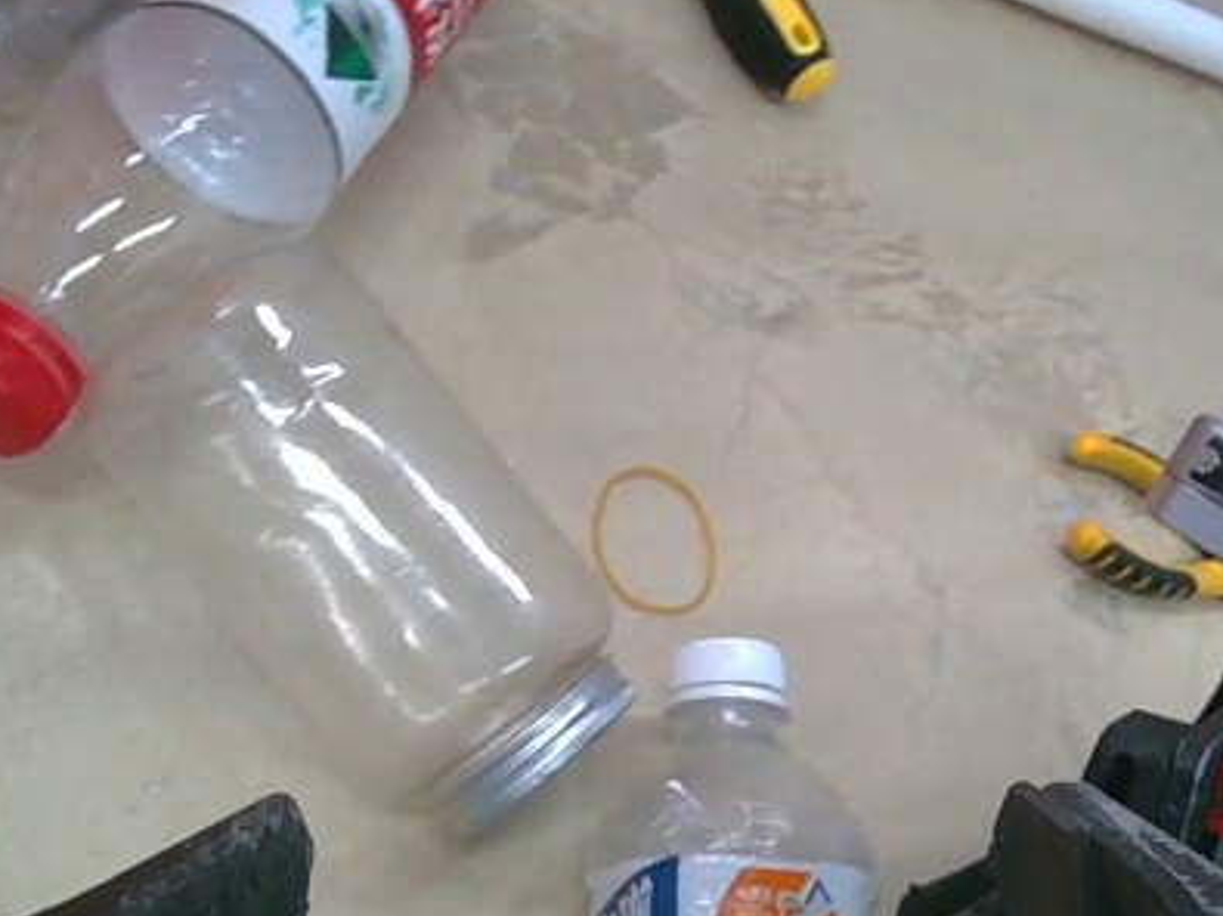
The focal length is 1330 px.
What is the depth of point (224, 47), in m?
0.302
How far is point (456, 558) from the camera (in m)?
0.301
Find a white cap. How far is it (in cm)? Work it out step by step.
Location: (726, 669)
Endpoints: (673, 668), (785, 672)
Size in pixels = sqrt((785 - 673)^2 + (672 - 668)^2) = 112 px
True size: about 2.9 cm
Depth = focal length * true size / size in pixels = 1330 * 2.9 / 112 = 34.4 cm
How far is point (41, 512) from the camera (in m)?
0.306
